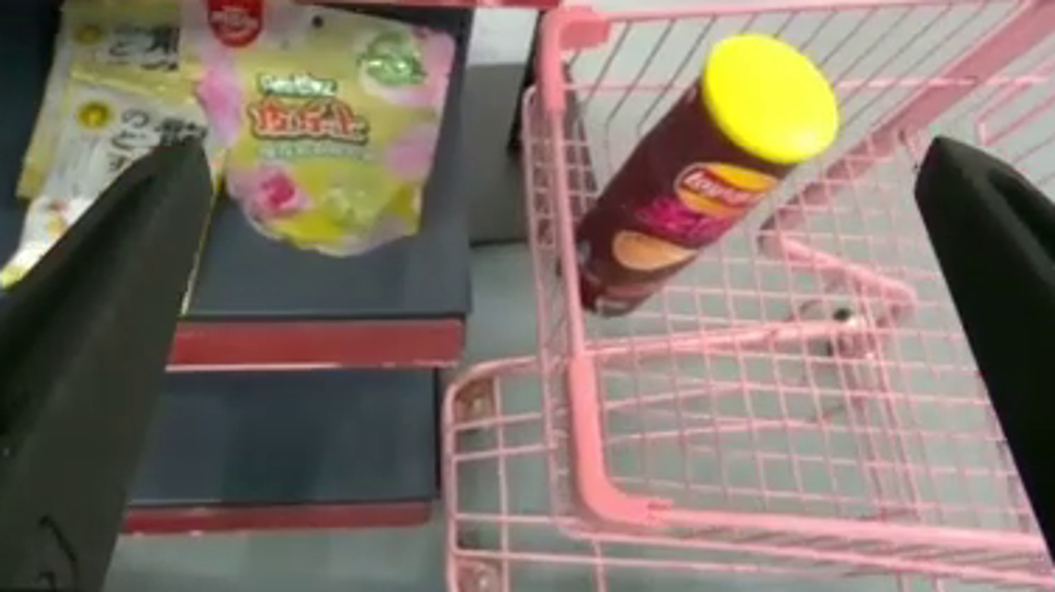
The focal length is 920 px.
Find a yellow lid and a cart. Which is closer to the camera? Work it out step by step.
Yellow lid: at (767, 93), depth ≈ 43.1 cm
Cart: at (730, 481), depth ≈ 113.3 cm
Compare the depths: 43.1 < 113.3
Answer: yellow lid
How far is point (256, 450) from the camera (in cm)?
100.2
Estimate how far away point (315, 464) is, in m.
1.005
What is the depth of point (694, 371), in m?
1.199
